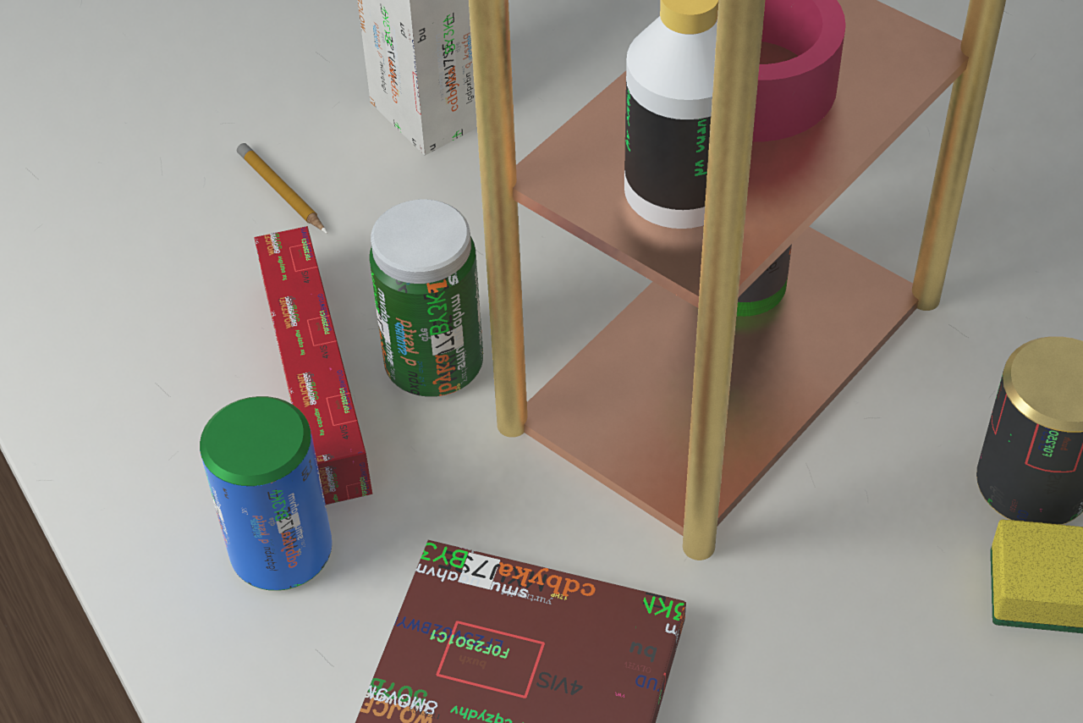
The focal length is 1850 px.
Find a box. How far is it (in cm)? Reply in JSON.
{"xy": [313, 361], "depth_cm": 122.3}
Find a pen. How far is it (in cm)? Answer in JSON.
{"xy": [280, 186], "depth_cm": 137.9}
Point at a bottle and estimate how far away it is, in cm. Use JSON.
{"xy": [670, 113], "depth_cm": 97.1}
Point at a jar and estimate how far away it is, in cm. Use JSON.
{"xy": [426, 297], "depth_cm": 117.5}
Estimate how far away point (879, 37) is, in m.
1.135
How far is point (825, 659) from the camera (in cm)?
112.6
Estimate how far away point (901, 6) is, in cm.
150.8
